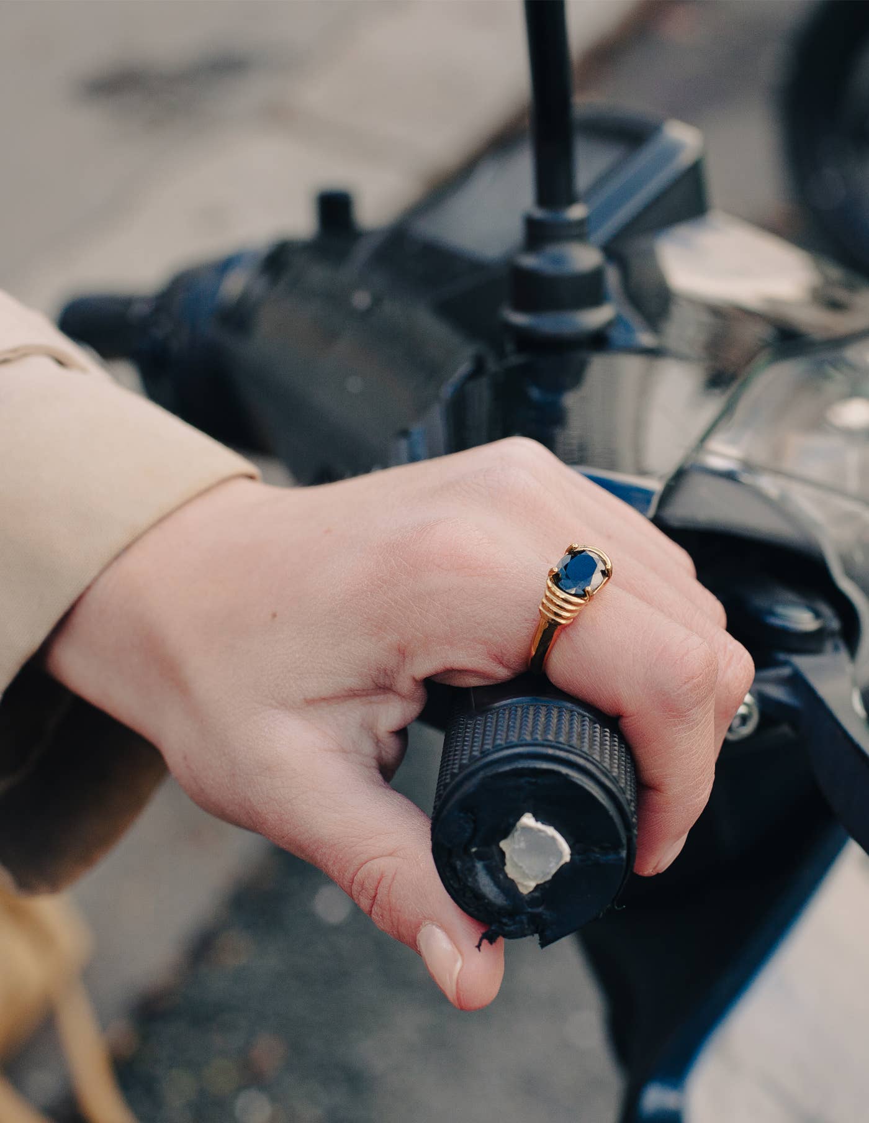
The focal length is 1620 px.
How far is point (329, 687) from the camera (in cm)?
28.8
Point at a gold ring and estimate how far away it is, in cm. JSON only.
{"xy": [567, 596], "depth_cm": 26.5}
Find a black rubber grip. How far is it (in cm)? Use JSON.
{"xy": [544, 786], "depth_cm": 25.8}
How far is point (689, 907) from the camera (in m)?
0.375
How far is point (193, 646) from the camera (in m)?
0.302
